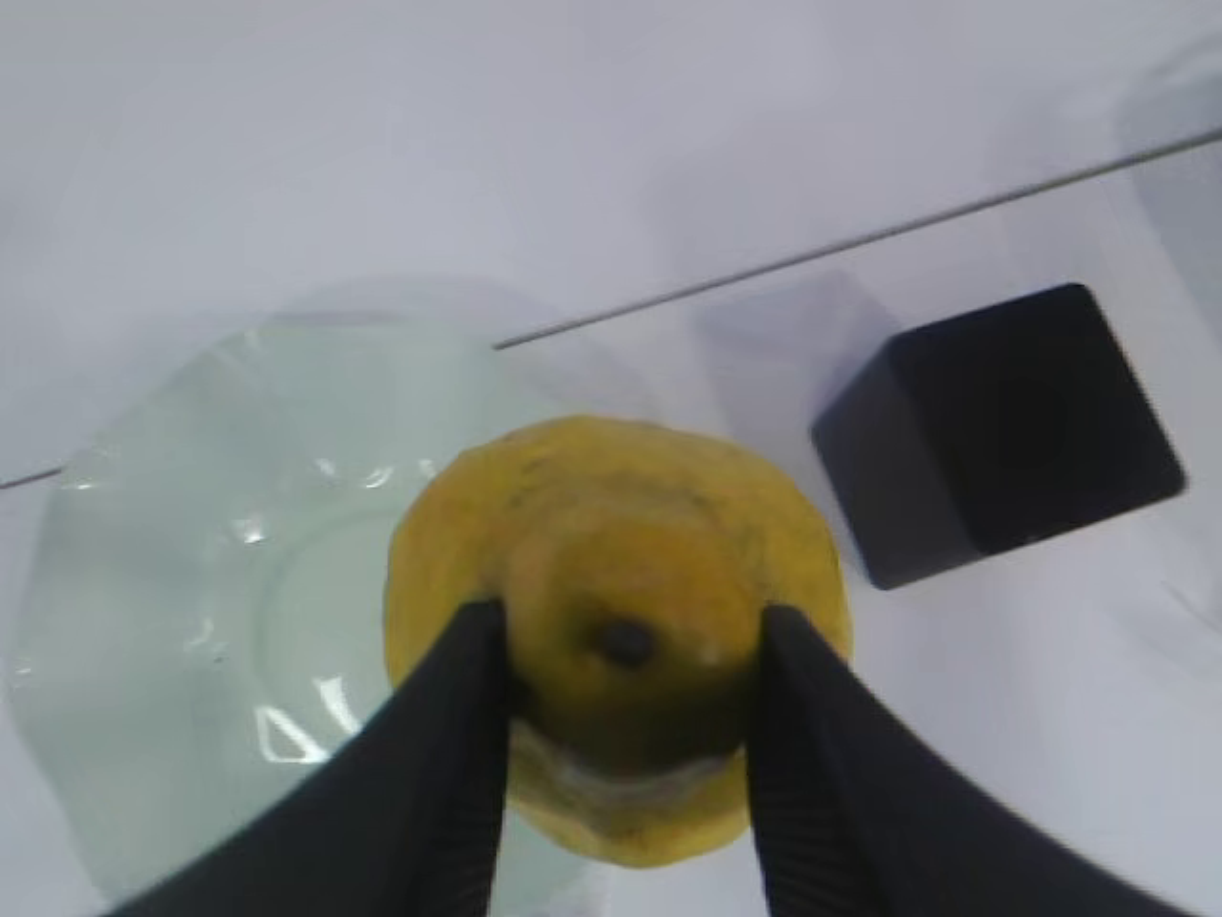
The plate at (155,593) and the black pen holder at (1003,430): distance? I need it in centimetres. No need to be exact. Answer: ~30 centimetres
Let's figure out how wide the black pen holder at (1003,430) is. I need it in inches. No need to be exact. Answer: ~3 inches
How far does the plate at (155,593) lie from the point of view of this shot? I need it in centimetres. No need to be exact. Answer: ~35 centimetres
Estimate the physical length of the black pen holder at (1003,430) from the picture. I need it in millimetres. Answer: ~117 millimetres
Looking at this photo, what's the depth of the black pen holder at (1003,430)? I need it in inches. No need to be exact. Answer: ~12 inches
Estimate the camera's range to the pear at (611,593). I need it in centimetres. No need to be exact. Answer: ~10 centimetres
